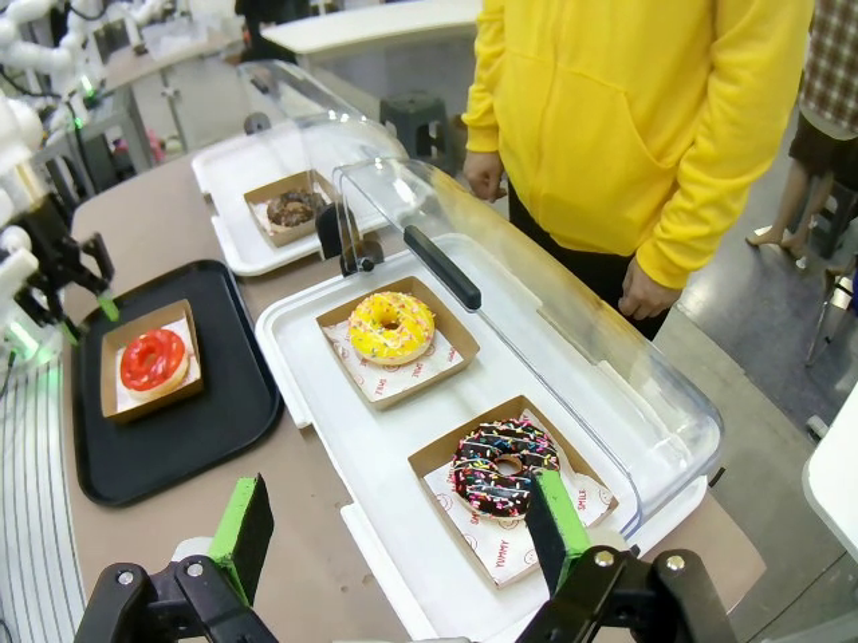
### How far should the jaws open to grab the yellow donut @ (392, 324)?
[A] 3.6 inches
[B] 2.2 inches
[A] 3.6 inches

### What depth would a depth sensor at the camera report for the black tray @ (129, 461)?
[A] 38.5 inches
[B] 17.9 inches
[B] 17.9 inches

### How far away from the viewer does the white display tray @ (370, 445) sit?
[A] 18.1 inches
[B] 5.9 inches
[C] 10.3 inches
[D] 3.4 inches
[A] 18.1 inches

